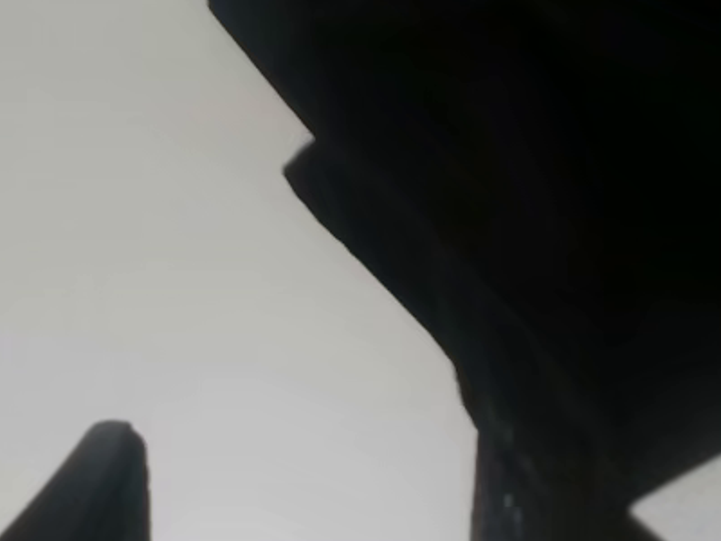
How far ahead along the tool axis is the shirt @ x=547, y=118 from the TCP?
14.8 cm
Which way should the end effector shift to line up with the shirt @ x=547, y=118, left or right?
right
